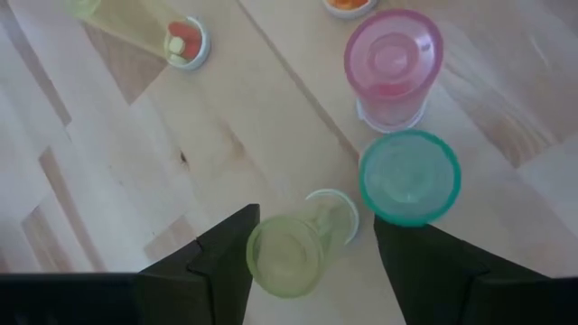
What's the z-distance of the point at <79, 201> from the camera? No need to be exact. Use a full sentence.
From the viewpoint of this photo, the point at <79, 201> is 19 cm away.
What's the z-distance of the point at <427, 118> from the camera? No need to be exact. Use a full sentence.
From the viewpoint of this photo, the point at <427, 118> is 12 cm away.
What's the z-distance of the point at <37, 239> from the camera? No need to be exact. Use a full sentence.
From the viewpoint of this photo, the point at <37, 239> is 20 cm away.
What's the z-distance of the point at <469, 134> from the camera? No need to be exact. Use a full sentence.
From the viewpoint of this photo, the point at <469, 134> is 12 cm away.
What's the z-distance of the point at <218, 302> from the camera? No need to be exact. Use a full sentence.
From the viewpoint of this photo, the point at <218, 302> is 6 cm away.
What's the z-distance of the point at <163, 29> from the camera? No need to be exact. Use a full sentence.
From the viewpoint of this photo, the point at <163, 29> is 17 cm away.
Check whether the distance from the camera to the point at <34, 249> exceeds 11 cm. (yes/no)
Yes.
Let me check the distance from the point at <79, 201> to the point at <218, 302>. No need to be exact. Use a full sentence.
Taking depth into account, the point at <79, 201> and the point at <218, 302> are 18 cm apart.
